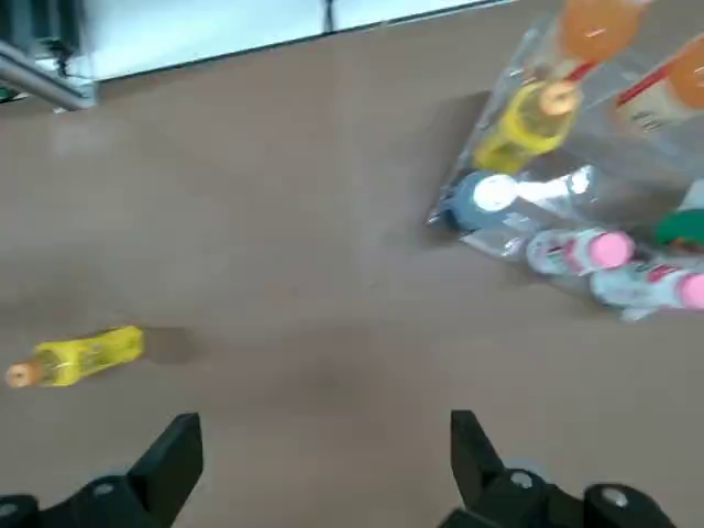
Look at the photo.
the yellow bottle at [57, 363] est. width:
0.057 m
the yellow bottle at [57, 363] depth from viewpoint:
0.558 m
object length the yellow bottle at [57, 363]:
0.215 m
